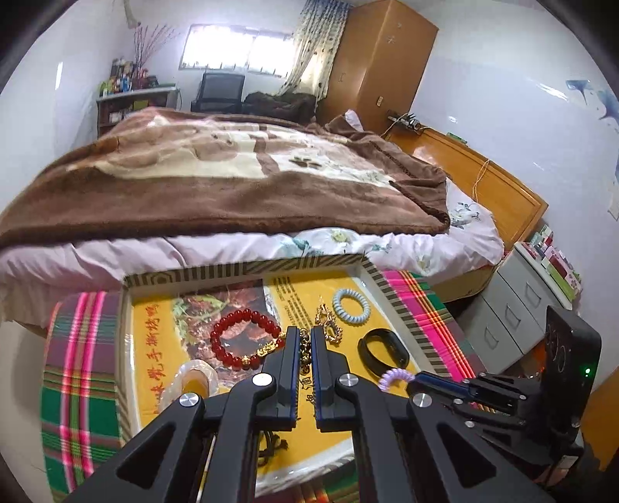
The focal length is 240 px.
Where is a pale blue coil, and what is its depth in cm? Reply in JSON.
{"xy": [344, 292], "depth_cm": 31.9}
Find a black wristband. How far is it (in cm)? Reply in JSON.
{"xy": [390, 339], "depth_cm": 27.0}
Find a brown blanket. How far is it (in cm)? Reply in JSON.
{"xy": [168, 171], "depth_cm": 53.7}
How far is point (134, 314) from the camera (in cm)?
21.4
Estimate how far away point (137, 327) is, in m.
0.205
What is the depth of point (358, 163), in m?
1.198
